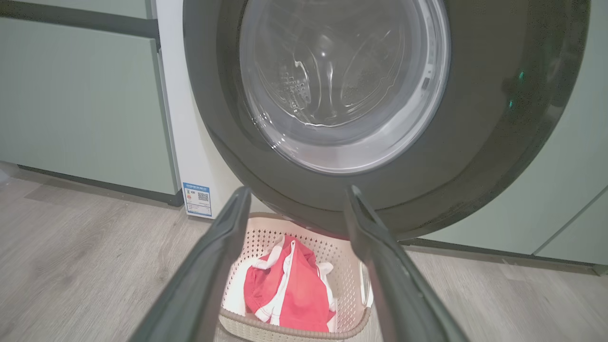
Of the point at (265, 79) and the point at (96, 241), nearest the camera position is the point at (265, 79).
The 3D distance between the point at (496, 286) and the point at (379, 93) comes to 726 millimeters.
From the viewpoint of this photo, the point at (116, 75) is 458 millimeters away.
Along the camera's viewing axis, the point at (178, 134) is 515 millimeters out.
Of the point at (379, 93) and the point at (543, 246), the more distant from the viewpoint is the point at (543, 246).
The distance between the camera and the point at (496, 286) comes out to 707 millimeters.
